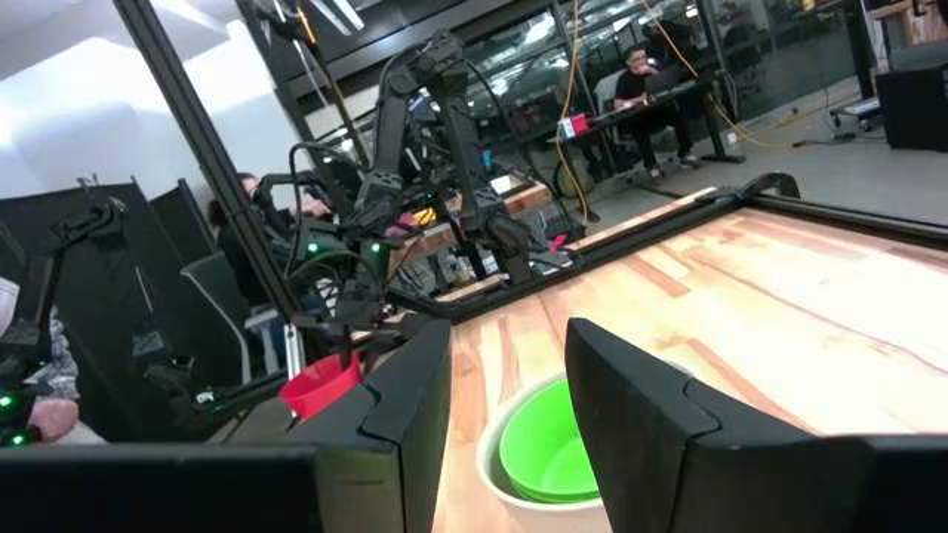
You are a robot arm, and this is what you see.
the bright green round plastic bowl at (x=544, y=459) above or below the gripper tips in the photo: below
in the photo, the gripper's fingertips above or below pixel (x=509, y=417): above
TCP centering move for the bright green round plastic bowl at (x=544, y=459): 39mm right, then 189mm down
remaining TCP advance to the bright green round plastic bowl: 170mm
